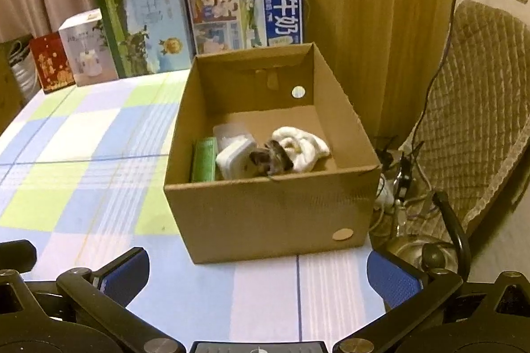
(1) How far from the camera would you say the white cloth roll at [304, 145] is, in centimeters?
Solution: 45.8
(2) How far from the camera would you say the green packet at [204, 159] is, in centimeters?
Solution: 44.7
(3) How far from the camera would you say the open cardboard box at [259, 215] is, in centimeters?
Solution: 33.4
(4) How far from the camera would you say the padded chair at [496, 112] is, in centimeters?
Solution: 59.5
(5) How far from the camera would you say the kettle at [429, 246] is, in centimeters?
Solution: 49.2
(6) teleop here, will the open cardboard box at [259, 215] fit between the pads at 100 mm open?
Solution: no
